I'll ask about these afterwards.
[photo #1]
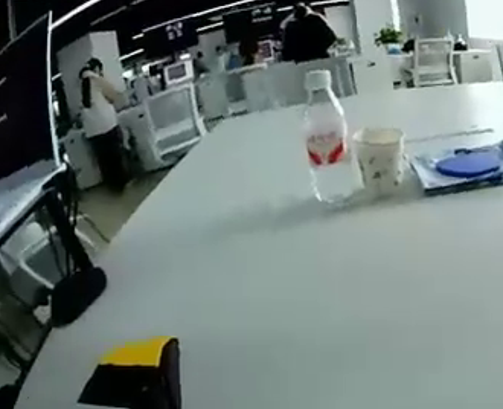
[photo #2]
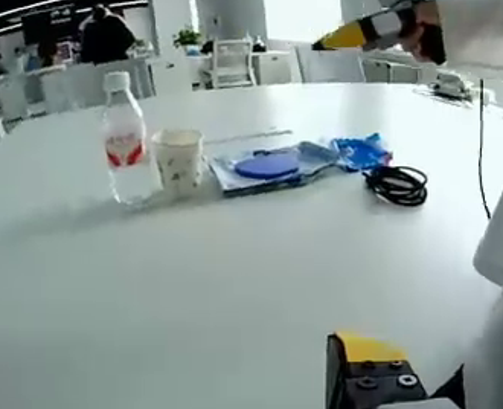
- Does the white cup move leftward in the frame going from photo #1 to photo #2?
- yes
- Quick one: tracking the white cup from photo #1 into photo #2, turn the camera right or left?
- left
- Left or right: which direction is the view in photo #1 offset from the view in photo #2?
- left
